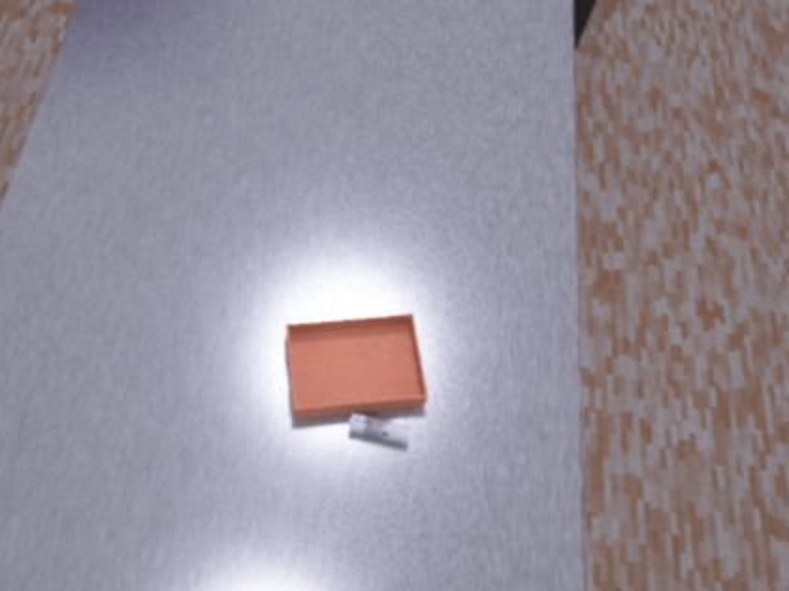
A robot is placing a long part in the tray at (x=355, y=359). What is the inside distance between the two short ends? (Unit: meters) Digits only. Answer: 0.152
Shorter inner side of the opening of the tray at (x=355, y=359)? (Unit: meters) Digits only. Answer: 0.104
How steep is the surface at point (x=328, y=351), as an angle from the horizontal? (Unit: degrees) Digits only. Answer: 0
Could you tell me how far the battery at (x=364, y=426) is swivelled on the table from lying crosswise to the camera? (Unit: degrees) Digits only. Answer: 10
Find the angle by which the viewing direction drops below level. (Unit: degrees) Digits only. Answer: 62
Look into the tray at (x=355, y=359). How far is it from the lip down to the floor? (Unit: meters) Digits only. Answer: 0.027
